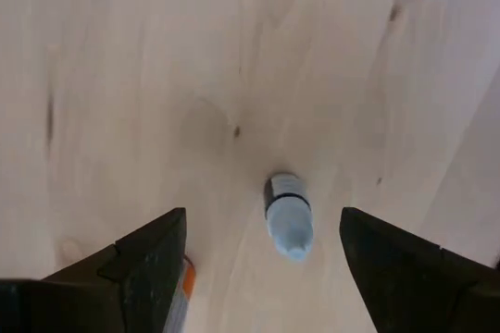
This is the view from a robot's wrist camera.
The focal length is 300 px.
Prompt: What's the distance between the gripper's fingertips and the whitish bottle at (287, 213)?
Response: 16 millimeters

